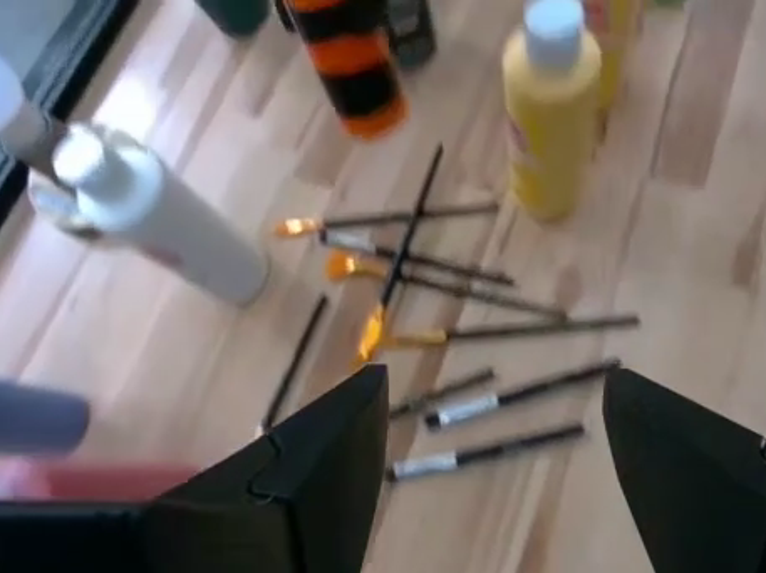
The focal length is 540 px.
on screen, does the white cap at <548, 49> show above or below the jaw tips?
above
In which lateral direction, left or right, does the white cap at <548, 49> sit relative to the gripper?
right
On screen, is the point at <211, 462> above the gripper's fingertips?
no
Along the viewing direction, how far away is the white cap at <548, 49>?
~0.251 m
